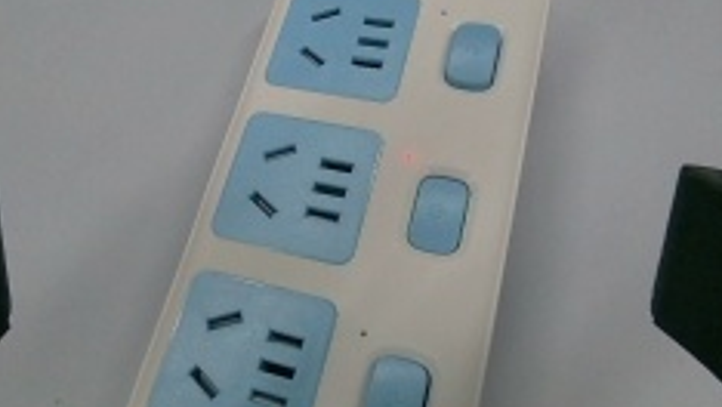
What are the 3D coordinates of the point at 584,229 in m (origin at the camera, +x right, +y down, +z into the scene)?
(0.057, 0.007, 0.181)

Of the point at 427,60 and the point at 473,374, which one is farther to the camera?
the point at 427,60

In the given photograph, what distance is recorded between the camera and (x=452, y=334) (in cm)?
14.3

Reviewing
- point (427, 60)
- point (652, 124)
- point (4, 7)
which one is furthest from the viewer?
point (4, 7)

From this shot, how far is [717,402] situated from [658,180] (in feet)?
0.183

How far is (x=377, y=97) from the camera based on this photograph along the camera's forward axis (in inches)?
6.55

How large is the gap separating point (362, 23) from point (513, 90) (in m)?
0.043

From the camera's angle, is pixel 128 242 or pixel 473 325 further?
pixel 128 242

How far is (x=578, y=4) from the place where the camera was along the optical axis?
209 millimetres

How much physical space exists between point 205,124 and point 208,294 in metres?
0.070

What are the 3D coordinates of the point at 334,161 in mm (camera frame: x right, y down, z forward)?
(-7, -10, 160)

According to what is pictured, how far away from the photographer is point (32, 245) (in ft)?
0.618

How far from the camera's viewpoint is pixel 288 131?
0.537ft

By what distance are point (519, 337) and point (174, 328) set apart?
0.084 meters

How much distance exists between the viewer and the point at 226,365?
0.142 meters

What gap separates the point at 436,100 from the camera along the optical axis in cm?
16.5

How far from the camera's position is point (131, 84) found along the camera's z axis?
20.8 cm
